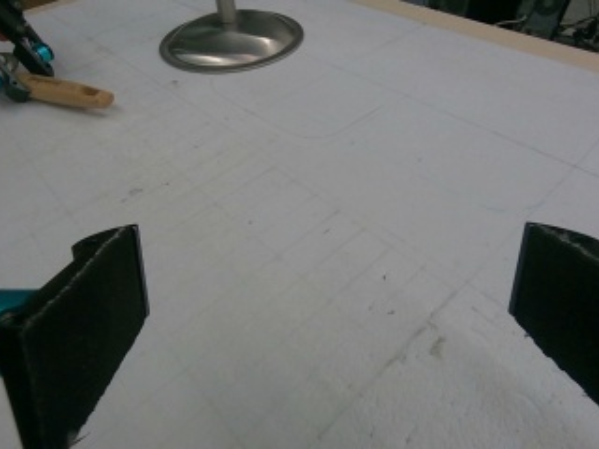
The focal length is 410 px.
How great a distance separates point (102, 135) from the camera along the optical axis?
30.7cm

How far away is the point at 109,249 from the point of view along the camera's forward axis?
0.08 meters

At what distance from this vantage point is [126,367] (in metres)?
0.18

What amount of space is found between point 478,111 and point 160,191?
0.775 feet

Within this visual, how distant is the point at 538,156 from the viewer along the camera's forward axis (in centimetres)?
26.8

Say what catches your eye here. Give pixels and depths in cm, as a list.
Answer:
- handle (70, 90): 32.6 cm

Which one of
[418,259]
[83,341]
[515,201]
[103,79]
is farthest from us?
[103,79]

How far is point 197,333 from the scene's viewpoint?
0.622ft

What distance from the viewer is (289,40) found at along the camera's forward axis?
1.317 ft

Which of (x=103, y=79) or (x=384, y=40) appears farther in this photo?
(x=384, y=40)

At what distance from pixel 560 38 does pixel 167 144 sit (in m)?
1.75

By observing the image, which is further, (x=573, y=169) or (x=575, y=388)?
(x=573, y=169)

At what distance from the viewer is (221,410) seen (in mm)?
166

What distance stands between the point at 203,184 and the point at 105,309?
0.636ft

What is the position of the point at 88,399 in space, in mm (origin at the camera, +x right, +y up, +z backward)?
(-37, -30, -69)

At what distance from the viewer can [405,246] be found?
221 millimetres

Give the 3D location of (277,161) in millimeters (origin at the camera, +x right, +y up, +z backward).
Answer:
(-15, 42, -275)

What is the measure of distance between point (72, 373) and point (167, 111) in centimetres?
29.6
